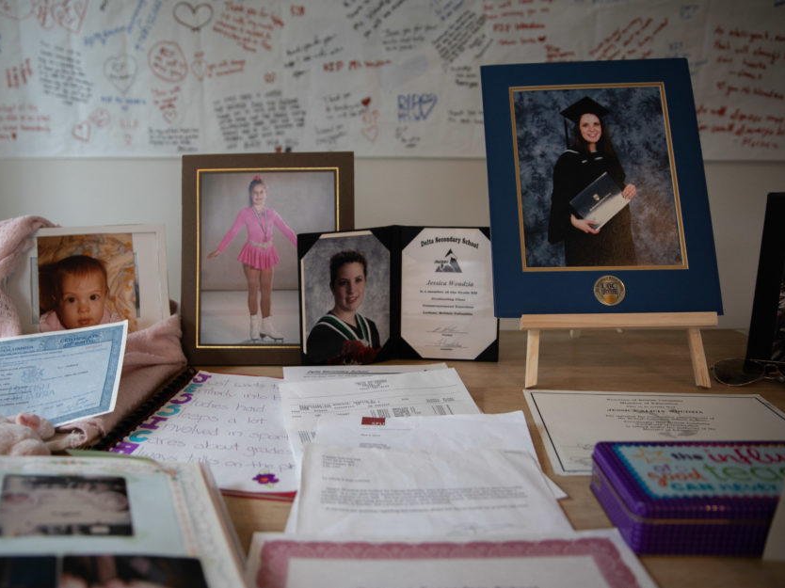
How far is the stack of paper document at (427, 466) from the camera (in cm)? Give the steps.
Edges: (284, 528), (567, 519)
Physical size ≈ 33.8 cm
Size in pixels = sqrt((567 - 284)^2 + (528 - 519)^2) = 283 px
Focal length ≈ 550 px
Depth = focal length * physical size / size in pixels = 550 * 33.8 / 283 = 65.7 cm
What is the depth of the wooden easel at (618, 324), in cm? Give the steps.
Edges: (520, 324), (717, 324)
Physical size ≈ 32.9 cm
Size in pixels = 717 - 520 = 197 px
Depth = focal length * physical size / size in pixels = 550 * 32.9 / 197 = 91.9 cm
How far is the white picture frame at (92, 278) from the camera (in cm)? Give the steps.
Edges: (8, 282), (168, 282)
Physical size ≈ 28.7 cm
Size in pixels = 168 - 8 = 160 px
Depth = focal length * physical size / size in pixels = 550 * 28.7 / 160 = 98.7 cm
